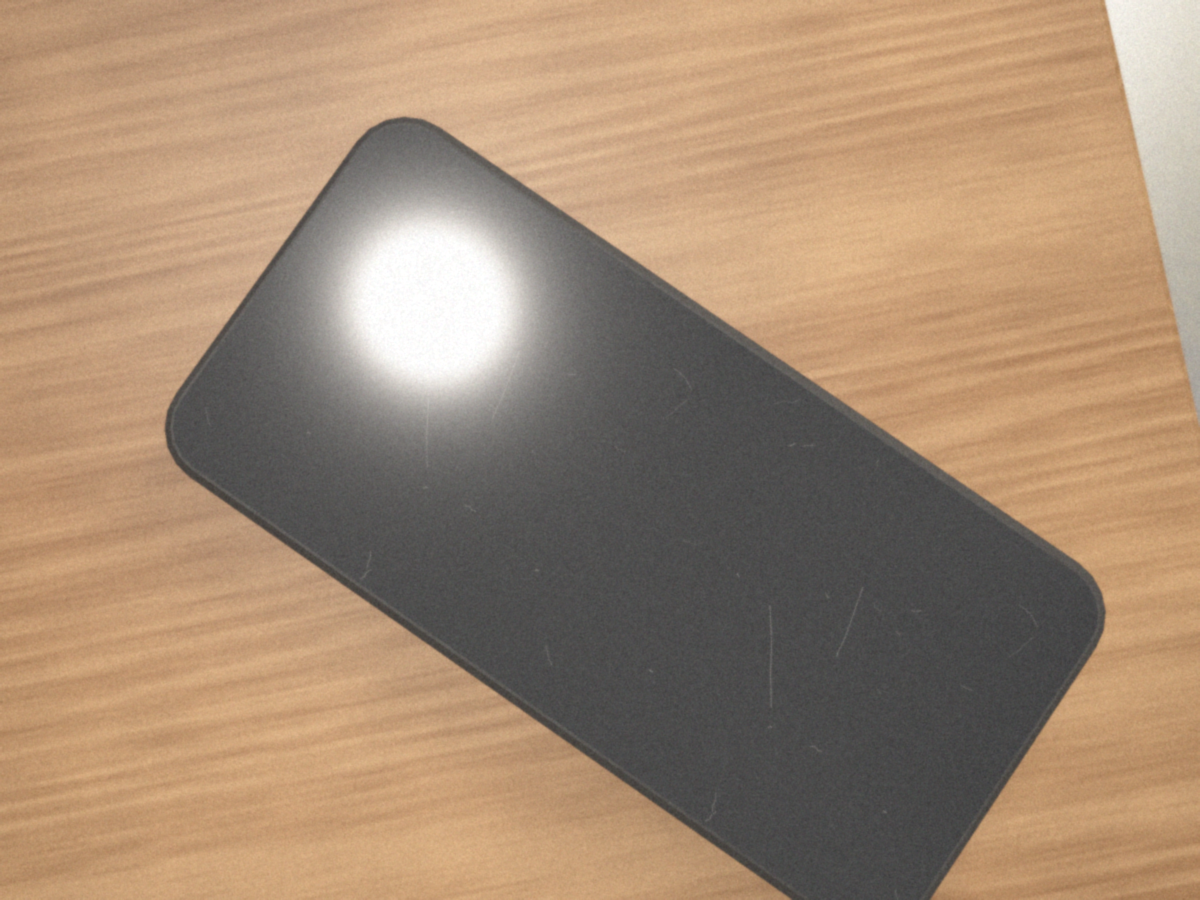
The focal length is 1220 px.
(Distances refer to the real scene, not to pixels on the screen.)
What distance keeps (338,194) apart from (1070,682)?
0.146 m

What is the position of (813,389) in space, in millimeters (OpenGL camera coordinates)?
(36, 10, -204)

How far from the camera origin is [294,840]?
8.15 inches

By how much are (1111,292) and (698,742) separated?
10.6cm

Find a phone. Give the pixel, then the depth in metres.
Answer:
(635, 522), 0.202 metres

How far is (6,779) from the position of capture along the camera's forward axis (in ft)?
0.682

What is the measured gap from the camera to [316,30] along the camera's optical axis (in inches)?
8.52

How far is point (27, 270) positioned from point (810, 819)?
163 mm

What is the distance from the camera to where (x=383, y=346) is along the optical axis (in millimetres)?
204

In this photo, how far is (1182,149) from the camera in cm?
111.6

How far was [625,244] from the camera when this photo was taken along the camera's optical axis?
21.4 centimetres

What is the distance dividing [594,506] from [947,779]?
7.3 centimetres

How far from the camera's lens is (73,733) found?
20.8 centimetres

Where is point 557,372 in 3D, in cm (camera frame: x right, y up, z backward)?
(-0.7, 1.3, -20.4)

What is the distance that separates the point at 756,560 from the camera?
0.202 meters
